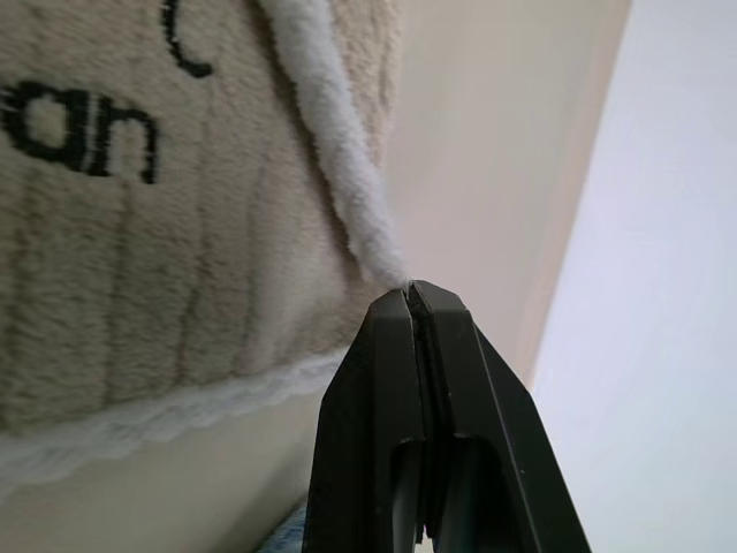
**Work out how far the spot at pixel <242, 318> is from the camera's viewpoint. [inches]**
around 3.3 inches

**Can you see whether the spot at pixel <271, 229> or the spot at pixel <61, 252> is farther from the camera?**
the spot at pixel <271, 229>

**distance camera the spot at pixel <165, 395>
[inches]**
around 2.9 inches

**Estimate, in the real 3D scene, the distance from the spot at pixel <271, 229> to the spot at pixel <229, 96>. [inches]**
around 0.9 inches

